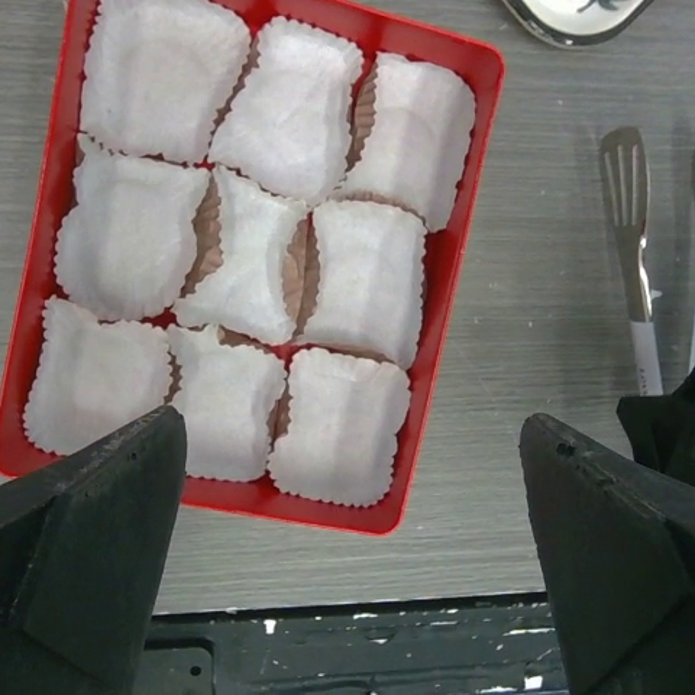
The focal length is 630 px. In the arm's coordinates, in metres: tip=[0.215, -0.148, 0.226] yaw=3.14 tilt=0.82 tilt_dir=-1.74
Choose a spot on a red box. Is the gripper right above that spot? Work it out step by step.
Red box: pixel (377, 29)
Where the gripper would land: (294, 359)
Error right in the picture ≈ 0.042 m
Error up in the picture ≈ 0.167 m
Picture right, in the arm's axes = (cos(yaw), sin(yaw)) = (cos(3.14), sin(3.14)) = (-1.000, 0.002)
Picture up, in the arm's axes = (-sin(yaw), cos(yaw)) = (-0.002, -1.000)
Move = error right * picture right + error up * picture up = 0.042 * (-1.000, 0.002) + 0.167 * (-0.002, -1.000) = (-0.042, -0.167) m
New position = tip + move = (0.215, -0.148) + (-0.042, -0.167) = (0.173, -0.315) m
Distance to move = sqrt((-0.042)^2 + (-0.167)^2) = 0.172 m
Lined up (within 0.02 m)? 0.172 >= 0.02, so no
